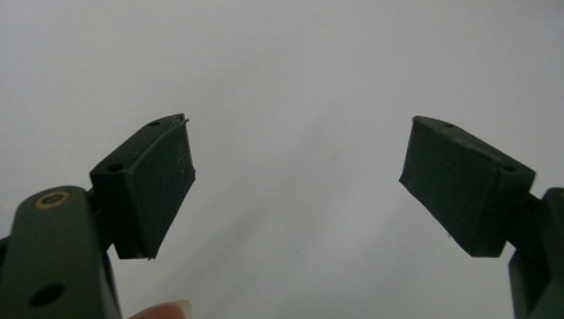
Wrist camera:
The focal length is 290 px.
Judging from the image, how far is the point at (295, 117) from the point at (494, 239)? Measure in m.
0.13 meters
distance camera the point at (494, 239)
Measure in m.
0.08 meters
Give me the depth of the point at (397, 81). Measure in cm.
20 centimeters
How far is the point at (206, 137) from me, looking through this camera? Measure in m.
0.17 meters
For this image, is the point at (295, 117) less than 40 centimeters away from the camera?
Yes
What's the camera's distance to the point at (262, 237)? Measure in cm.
16 centimeters
